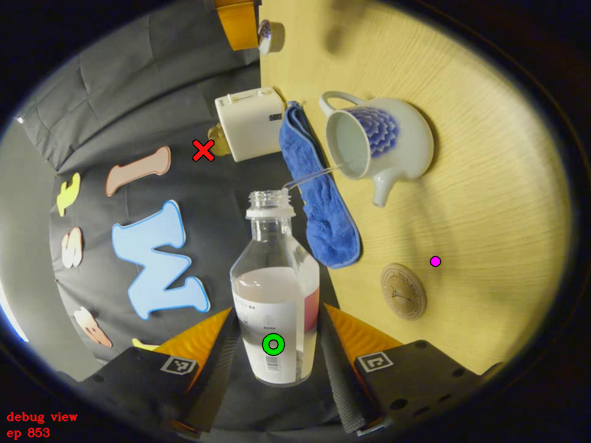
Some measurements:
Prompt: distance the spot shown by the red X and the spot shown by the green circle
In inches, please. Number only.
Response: 27.5

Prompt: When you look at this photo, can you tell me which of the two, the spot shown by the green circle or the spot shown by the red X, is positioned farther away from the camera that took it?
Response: spot shown by the red X

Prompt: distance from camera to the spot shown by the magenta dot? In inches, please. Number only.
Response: 6.7

